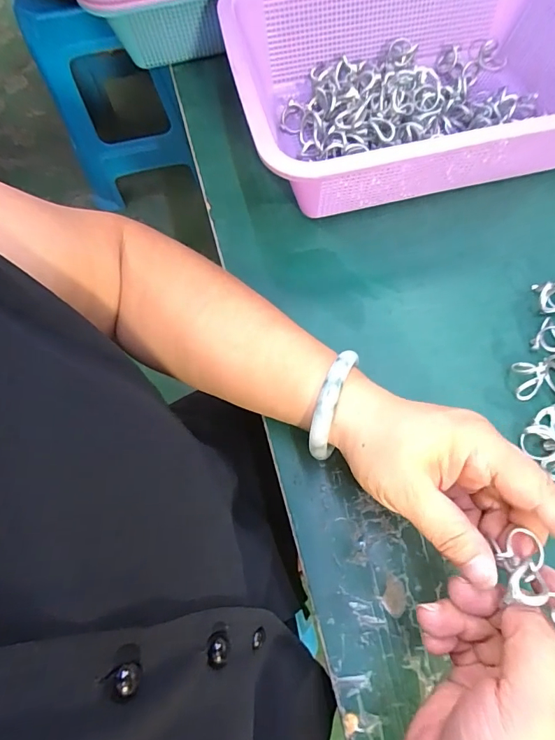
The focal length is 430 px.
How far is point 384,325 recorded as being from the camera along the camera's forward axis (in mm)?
326

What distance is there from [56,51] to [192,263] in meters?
1.012

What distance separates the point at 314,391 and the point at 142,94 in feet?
4.975

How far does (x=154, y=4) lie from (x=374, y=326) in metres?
0.328

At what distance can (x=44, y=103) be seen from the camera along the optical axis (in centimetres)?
154.4

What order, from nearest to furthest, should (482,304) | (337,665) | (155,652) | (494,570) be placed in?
(155,652), (494,570), (337,665), (482,304)

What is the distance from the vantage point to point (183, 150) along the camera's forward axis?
1172 millimetres

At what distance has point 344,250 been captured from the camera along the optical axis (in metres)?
0.355

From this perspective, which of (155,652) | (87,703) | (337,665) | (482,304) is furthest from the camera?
(482,304)

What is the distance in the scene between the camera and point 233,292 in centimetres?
27.8

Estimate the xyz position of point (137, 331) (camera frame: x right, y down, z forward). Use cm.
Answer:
(-8.8, -2.5, 28.1)

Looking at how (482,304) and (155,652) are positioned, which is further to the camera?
(482,304)

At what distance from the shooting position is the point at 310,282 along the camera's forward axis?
0.341m

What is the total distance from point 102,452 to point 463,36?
503 millimetres

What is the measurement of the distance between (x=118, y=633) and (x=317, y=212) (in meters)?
0.311

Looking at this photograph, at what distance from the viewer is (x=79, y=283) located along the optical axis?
0.823ft

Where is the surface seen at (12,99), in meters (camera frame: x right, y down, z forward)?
(-0.885, -0.911, 1.522)

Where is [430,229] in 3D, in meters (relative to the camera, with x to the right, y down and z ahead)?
(0.132, -0.120, 0.355)

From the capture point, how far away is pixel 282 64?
0.408 m

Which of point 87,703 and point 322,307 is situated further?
point 322,307

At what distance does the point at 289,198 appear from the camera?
0.372 metres

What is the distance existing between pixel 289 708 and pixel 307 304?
0.871 ft

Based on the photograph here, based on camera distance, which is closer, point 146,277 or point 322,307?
point 146,277
